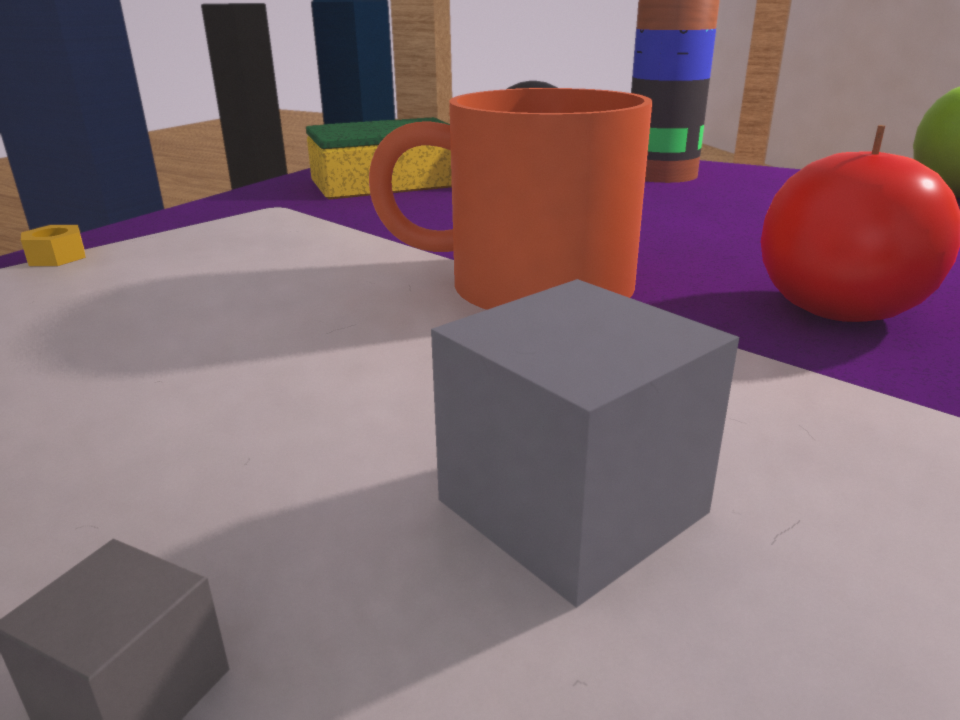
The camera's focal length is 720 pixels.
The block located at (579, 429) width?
approximately 0.069 m
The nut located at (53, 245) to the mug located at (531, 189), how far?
approximately 0.244 m
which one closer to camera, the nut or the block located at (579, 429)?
the block
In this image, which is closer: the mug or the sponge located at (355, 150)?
the mug
